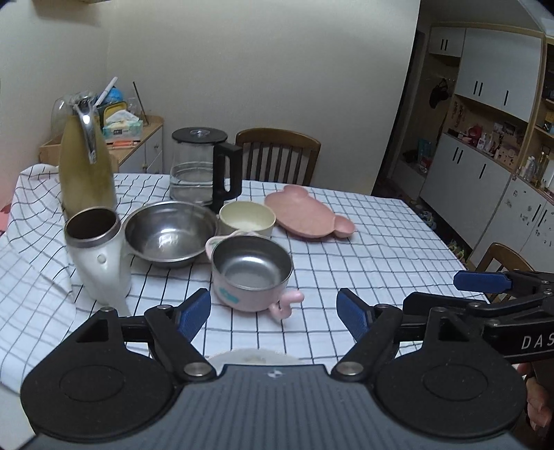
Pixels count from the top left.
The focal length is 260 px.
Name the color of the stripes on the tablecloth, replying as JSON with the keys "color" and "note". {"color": null, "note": "The tablecloth isn't striped; it is white with a pattern of small scattered motifs."}
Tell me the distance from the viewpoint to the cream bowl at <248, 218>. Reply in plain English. That's 0.564 metres.
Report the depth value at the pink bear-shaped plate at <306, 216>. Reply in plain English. About 0.652 metres from the camera.
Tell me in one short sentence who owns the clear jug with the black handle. I can't tell from the photo who owns the jug.
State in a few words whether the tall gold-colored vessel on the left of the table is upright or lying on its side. Standing upright
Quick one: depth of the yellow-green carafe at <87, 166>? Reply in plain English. The camera is 0.422 metres from the yellow-green carafe at <87, 166>.
